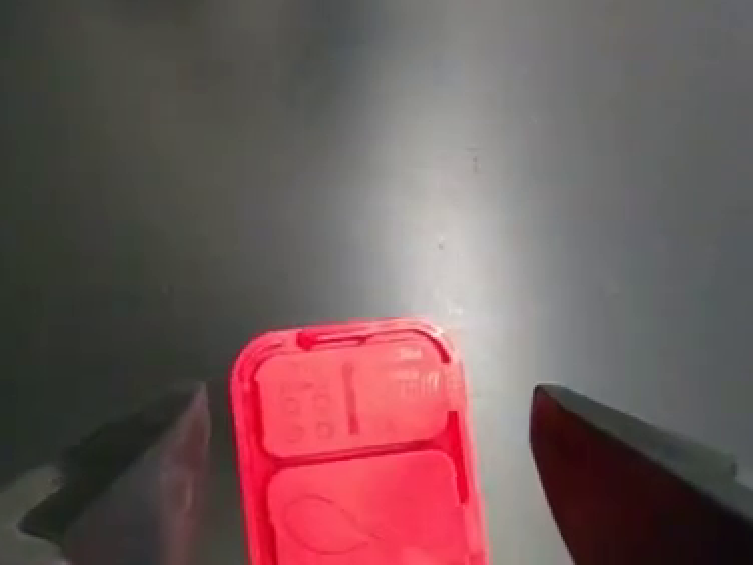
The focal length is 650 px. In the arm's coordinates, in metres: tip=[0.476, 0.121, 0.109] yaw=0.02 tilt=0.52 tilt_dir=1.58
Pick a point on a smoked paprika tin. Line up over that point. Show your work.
Smoked paprika tin: at (361, 477)
Spot straight below the gripper: (365, 407)
Error right in the image ≈ 0.000 m
Error up in the image ≈ -0.013 m
Image right, in the arm's axes = (cos(yaw), sin(yaw)) = (cos(0.02), sin(0.02)) = (1.000, 0.020)
Image up, in the arm's axes = (-sin(yaw), cos(yaw)) = (-0.020, 1.000)
Move = error right · image right + error up · image up = 0.000 · (1.000, 0.020) + (-0.013) · (-0.020, 1.000) = (0.000, -0.013) m
New position = tip + move = (0.476, 0.121) + (0.000, -0.013) = (0.476, 0.108) m
Length of the move = √(0.000² + (-0.013)²) = 0.013 m
Lined up already (within 0.02 m)? 0.013 < 0.02, so yes
